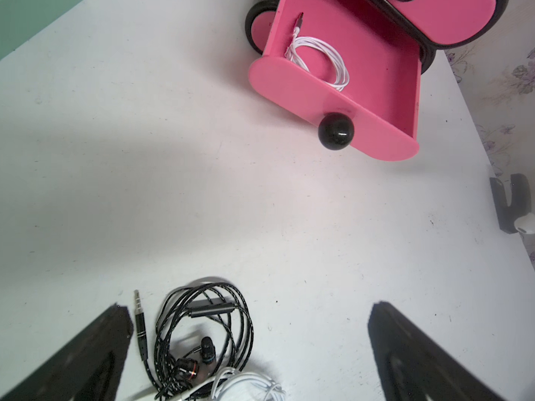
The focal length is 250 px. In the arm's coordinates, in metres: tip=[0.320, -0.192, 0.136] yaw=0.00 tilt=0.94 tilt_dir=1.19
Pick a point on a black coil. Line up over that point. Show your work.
Black coil: at (211, 309)
Spot straight below the gripper: (181, 297)
Error right in the picture: about 0.024 m
Error up in the picture: about -0.008 m
Picture right, in the arm's axes = (cos(yaw), sin(yaw)) = (cos(0.00), sin(0.00)) = (1.000, 0.000)
Picture up, in the arm's axes = (-sin(yaw), cos(yaw)) = (0.000, 1.000)
Move = error right * picture right + error up * picture up = 0.024 * (1.000, 0.000) + (-0.008) * (0.000, 1.000) = (0.024, -0.008) m
New position = tip + move = (0.320, -0.192) + (0.024, -0.008) = (0.344, -0.200) m
Length of the move = sqrt(0.024^2 + (-0.008)^2) = 0.025 m
Lined up already (within 0.02 m)? 0.025 >= 0.02, so no
